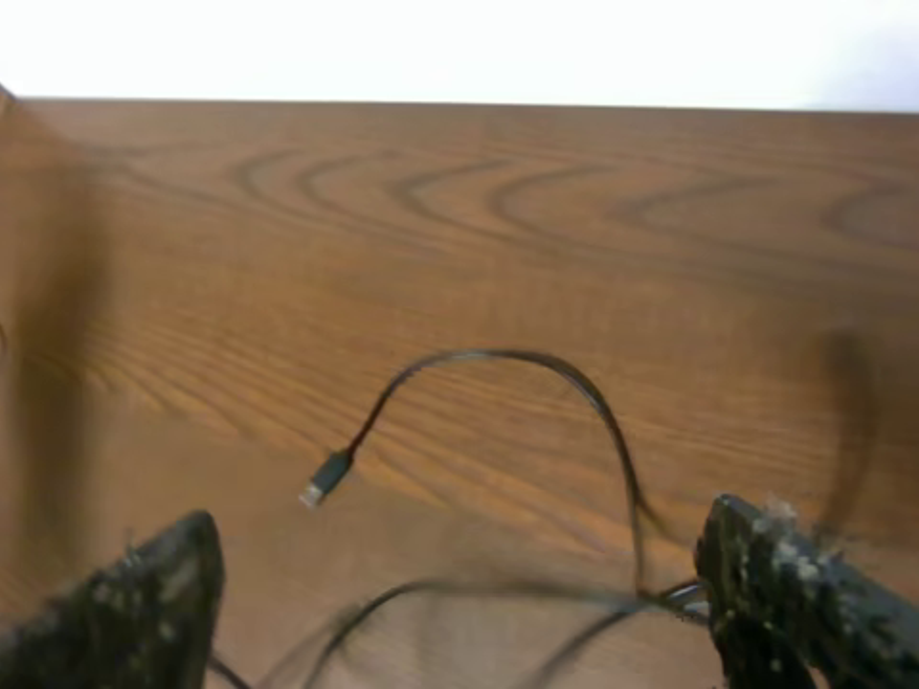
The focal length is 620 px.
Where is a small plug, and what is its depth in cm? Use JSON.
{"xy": [334, 467], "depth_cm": 44.6}
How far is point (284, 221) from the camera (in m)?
0.58
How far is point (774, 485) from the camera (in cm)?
35.0
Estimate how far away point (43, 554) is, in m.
0.50
